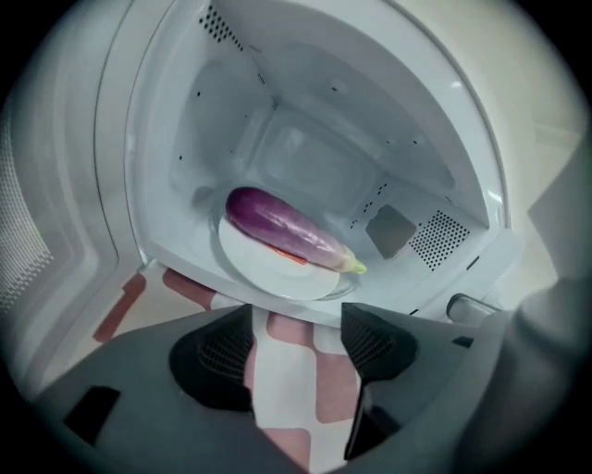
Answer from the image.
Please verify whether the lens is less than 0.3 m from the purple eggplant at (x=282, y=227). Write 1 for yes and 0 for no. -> 1
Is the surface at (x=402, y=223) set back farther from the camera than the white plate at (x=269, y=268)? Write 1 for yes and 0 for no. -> 1
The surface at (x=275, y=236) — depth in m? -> 0.13 m
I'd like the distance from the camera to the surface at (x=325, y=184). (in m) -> 0.30 m
